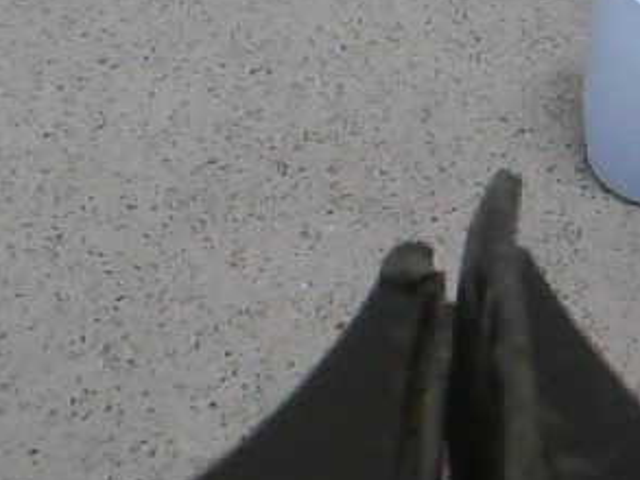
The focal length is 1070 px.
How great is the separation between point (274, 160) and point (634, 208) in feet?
0.49

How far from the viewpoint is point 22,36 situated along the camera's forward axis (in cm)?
49.8

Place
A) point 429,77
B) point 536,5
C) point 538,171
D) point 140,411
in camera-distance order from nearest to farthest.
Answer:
1. point 140,411
2. point 538,171
3. point 429,77
4. point 536,5

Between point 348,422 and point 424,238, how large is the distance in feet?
1.10

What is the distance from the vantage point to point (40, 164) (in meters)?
0.45

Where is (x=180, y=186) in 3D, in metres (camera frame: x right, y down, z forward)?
(-0.055, -0.022, 0.437)

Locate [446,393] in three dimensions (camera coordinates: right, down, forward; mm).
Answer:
(13, 15, 109)

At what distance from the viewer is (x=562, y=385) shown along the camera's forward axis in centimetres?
8.9

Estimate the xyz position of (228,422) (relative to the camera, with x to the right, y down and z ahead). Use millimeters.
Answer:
(-28, 58, 368)

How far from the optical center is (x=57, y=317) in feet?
1.30

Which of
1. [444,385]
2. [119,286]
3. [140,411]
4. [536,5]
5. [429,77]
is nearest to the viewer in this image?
[444,385]

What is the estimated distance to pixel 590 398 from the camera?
0.09 metres

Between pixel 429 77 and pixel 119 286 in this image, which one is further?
pixel 429 77

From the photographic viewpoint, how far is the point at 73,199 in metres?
0.43

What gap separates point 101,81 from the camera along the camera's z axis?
478 mm

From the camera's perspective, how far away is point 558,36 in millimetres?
503

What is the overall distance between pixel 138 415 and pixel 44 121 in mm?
150

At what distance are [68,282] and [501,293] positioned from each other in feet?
1.05

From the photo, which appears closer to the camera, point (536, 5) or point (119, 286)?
point (119, 286)

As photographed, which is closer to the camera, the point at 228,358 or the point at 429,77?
the point at 228,358

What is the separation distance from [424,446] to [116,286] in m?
0.33

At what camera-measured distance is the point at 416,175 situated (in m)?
0.44

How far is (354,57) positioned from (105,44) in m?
0.11
